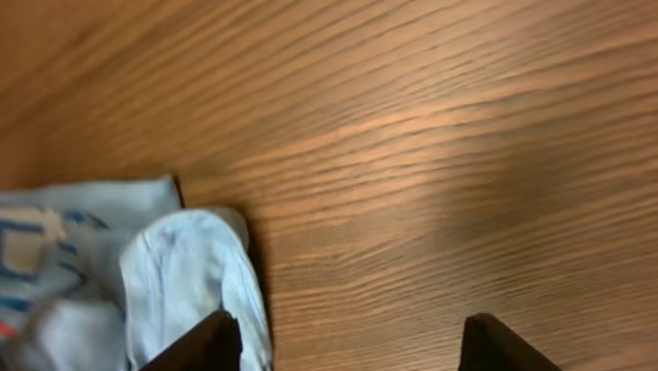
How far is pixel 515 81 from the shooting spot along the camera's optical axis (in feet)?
0.815

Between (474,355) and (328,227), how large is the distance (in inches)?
8.02

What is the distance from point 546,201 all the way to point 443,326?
0.095m

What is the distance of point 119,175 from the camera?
32.8 cm

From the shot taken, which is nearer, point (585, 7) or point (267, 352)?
point (585, 7)

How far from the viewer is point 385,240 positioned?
11.07 inches

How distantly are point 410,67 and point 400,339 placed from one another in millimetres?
164

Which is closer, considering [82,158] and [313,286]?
[313,286]

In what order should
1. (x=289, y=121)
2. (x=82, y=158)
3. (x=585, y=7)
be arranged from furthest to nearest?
1. (x=82, y=158)
2. (x=289, y=121)
3. (x=585, y=7)

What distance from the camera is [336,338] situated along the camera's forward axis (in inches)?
11.78

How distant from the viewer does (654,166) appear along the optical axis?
23.5 centimetres

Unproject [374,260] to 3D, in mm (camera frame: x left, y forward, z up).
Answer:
(-28, 285, -45)

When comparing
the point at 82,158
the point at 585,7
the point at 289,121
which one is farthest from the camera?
the point at 82,158

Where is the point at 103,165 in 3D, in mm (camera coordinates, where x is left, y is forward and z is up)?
(156, 330, 14)

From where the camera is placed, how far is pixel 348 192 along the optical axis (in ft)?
0.931

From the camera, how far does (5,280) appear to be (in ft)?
1.115

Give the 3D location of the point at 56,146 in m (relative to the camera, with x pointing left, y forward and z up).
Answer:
(0.193, 0.339, 0.028)

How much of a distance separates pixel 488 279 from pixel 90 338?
0.766 feet

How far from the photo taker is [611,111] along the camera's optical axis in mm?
237

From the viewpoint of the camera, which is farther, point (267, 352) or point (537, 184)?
point (267, 352)

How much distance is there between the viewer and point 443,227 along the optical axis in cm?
27.0

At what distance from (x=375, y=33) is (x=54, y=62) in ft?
0.748

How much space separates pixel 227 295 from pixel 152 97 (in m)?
0.138
